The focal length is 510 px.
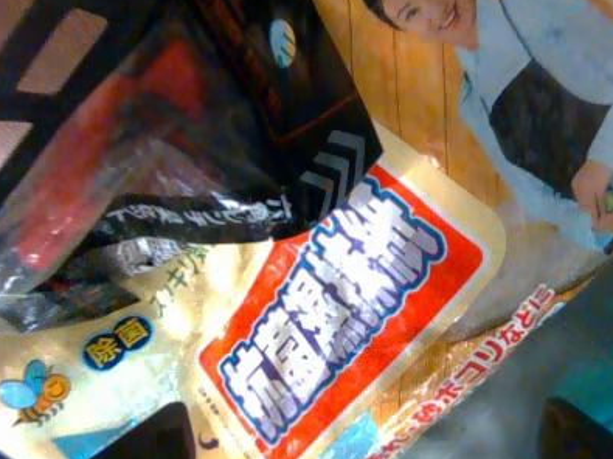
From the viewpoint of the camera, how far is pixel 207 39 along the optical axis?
124mm

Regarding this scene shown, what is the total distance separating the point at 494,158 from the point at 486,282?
0.084ft

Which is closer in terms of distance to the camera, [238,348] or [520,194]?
[520,194]

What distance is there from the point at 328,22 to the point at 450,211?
4.5 cm

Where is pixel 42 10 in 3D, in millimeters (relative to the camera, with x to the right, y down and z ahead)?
(-55, -46, 115)

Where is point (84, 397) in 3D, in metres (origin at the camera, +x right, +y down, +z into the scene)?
(-0.061, 0.047, 0.147)

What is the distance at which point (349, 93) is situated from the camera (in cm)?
10.2

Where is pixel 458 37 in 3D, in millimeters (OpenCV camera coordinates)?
(29, -37, 94)

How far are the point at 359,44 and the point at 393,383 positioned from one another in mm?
75

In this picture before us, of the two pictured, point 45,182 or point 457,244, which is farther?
point 45,182

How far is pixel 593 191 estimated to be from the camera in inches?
3.86

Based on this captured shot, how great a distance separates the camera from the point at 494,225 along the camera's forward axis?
0.099 meters

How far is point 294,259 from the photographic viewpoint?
0.126 metres

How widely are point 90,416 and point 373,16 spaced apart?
12.8 centimetres

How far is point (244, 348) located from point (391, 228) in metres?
0.059

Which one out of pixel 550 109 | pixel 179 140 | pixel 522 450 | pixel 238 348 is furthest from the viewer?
pixel 522 450

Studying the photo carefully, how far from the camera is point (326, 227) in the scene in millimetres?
117

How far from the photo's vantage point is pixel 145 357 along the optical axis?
151 millimetres

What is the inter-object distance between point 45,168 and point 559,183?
0.379 feet

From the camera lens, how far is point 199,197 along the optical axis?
0.115 m

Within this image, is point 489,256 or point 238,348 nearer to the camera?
point 489,256

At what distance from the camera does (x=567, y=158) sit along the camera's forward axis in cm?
9.7

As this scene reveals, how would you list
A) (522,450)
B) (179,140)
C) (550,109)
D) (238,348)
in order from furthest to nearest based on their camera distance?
(522,450) → (238,348) → (179,140) → (550,109)
